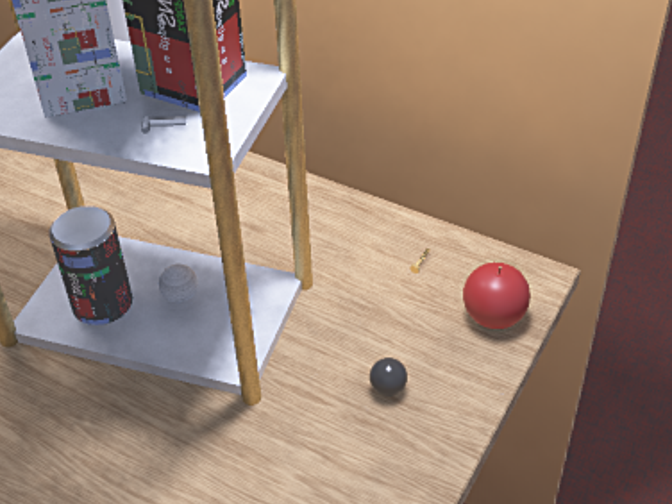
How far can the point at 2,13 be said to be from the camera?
1.601 m

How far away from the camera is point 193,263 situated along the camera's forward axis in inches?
44.69

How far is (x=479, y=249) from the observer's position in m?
1.161

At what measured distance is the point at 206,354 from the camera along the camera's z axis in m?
1.038

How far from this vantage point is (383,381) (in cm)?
98.5

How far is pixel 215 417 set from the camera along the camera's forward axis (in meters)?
1.000

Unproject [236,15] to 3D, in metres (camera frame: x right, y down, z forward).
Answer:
(-0.088, -0.211, 0.856)

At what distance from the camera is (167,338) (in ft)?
3.463

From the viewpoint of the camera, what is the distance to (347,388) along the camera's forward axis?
102.0 centimetres

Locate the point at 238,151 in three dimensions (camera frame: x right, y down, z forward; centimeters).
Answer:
(-8.3, -8.7, 83.1)

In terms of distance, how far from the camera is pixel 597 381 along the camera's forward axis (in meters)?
2.018
